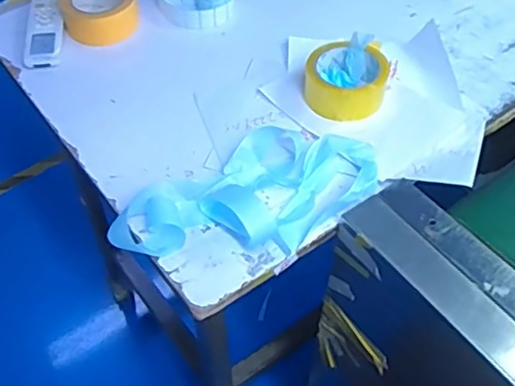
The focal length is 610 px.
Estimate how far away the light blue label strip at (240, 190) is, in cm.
65.9
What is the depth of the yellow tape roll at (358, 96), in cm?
75.2
